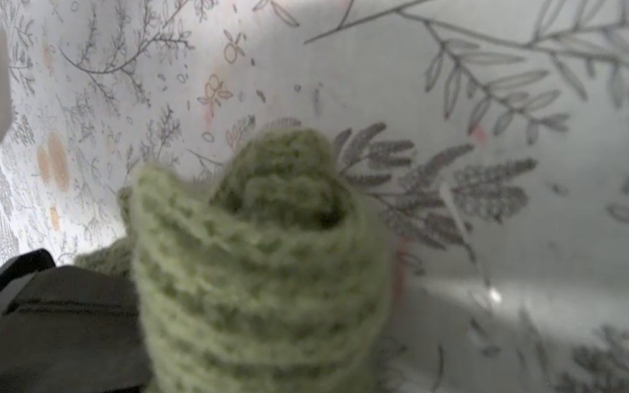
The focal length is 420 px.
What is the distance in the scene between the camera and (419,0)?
0.085 m

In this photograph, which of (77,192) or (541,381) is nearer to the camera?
(541,381)

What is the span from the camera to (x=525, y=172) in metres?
0.082

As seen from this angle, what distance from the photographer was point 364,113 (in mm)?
100

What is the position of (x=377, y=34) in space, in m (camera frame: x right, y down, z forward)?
(0.013, -0.034, 0.093)

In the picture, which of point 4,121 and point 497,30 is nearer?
point 497,30

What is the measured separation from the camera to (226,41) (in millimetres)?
125

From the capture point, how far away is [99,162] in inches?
8.46

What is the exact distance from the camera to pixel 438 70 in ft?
0.284

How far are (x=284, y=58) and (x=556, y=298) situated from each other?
0.254 ft

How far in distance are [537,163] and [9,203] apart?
0.483 m

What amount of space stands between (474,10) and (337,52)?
3.2 centimetres

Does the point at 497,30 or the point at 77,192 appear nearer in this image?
the point at 497,30

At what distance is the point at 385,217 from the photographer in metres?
0.104

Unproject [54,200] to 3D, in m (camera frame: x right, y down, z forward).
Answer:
(-0.194, 0.003, 0.286)

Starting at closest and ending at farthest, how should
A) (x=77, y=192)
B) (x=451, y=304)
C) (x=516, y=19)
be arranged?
(x=516, y=19) < (x=451, y=304) < (x=77, y=192)

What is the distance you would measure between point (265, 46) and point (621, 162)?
0.269ft

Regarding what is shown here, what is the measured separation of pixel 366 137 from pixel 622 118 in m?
0.046

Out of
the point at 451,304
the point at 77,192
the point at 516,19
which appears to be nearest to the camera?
the point at 516,19

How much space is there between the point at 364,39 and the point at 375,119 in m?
0.017

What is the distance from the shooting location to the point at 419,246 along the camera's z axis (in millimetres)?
100

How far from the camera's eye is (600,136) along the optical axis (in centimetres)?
7.4

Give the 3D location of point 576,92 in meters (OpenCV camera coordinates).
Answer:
(0.042, -0.016, 0.074)
